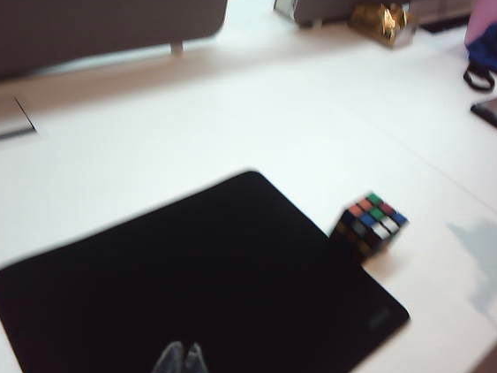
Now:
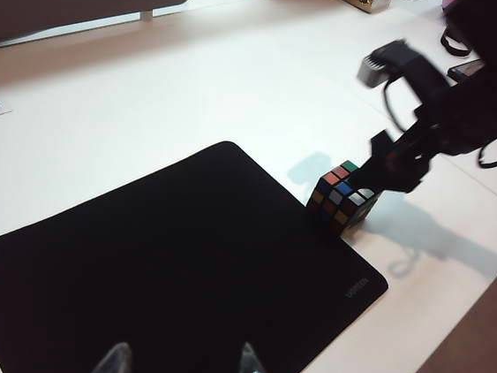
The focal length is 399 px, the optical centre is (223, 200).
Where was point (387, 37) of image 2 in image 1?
[409, 73]
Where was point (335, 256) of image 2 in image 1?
[357, 288]
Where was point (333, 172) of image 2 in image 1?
[358, 205]
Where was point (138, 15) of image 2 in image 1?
[169, 50]
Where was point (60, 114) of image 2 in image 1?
[93, 140]
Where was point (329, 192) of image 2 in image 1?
[353, 223]
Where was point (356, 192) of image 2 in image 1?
[380, 224]
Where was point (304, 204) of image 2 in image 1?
[328, 234]
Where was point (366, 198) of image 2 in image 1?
[390, 231]
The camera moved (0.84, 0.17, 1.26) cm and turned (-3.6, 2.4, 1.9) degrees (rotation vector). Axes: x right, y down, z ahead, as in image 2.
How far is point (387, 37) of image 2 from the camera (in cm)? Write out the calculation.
Same point in image 1: (409, 73)
Lens distortion: small
With the camera's turn undone = (409, 73) rotated by (3.6, -2.4, -1.9) degrees = (388, 42)
Shift in y = 42 - 37 = 5 px, too small to triangulate
Depth by eye ≈ 88.7 cm
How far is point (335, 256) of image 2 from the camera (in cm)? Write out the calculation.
Same point in image 1: (357, 288)
Lens distortion: small
With the camera's turn undone = (357, 288) rotated by (3.6, -2.4, -1.9) degrees = (340, 257)
Shift in x = 340 - 335 = 5 px, too small to triangulate
Depth by eye ≈ 46.8 cm
